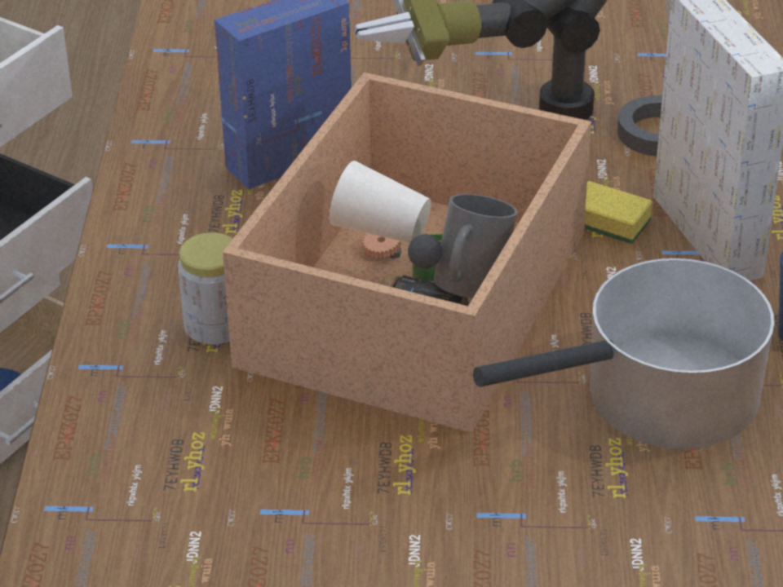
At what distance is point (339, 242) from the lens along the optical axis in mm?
2478

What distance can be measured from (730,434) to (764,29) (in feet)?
2.916

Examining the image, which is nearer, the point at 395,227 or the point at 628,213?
the point at 395,227

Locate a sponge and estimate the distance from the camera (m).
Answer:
(616, 213), 2.472 m

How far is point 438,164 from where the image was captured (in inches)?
98.54

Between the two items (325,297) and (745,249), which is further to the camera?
(745,249)

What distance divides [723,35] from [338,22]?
0.508m

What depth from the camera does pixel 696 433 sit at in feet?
7.112

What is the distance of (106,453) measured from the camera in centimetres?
218.5

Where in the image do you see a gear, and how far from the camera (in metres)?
(379,245), 2.443 metres

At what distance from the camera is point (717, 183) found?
236.1 cm

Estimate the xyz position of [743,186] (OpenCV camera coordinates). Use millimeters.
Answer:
(414, -126, 2313)

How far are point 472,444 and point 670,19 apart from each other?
0.590 meters

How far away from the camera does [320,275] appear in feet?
7.072

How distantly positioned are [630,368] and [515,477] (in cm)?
17.3

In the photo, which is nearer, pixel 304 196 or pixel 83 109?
pixel 304 196

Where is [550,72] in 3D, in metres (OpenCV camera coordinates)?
(0.226, -0.314, 2.789)

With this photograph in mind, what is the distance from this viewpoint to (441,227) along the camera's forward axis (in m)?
2.501

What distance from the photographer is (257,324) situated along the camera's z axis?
7.341 ft
